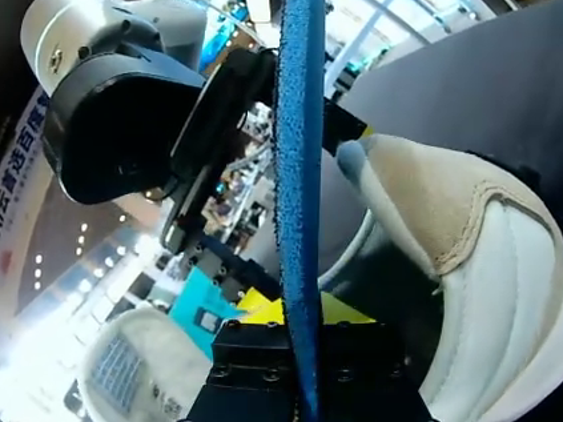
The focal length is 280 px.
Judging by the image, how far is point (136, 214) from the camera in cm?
566.7

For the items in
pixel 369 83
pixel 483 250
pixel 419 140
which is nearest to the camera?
pixel 483 250

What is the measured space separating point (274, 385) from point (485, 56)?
1.146ft

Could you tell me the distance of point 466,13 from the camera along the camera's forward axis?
1.76 meters

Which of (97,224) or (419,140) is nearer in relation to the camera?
(419,140)

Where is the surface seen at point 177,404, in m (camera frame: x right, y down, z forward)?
(-0.052, 0.094, 0.107)

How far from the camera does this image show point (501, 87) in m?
0.18

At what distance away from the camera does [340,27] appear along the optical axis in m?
3.61

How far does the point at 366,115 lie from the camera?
53.9 cm

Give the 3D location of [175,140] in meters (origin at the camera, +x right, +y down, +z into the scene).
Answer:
(-0.058, -0.037, 0.142)

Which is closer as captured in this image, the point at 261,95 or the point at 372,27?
the point at 261,95

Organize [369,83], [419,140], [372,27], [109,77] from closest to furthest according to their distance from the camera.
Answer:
[109,77] → [419,140] → [369,83] → [372,27]

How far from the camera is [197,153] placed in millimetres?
141

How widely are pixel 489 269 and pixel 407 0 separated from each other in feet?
11.50

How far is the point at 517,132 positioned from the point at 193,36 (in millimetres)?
315

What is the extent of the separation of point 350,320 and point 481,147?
0.610 feet

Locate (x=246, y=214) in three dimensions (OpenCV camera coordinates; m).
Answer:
(-0.423, 0.052, 3.430)

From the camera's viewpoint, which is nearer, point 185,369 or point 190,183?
point 185,369

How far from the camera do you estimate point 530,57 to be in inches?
5.73

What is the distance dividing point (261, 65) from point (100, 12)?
0.14 m

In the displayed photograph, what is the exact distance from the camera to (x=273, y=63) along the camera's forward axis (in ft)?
0.41

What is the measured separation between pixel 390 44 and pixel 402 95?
416.2cm

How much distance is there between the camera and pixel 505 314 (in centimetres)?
4.1
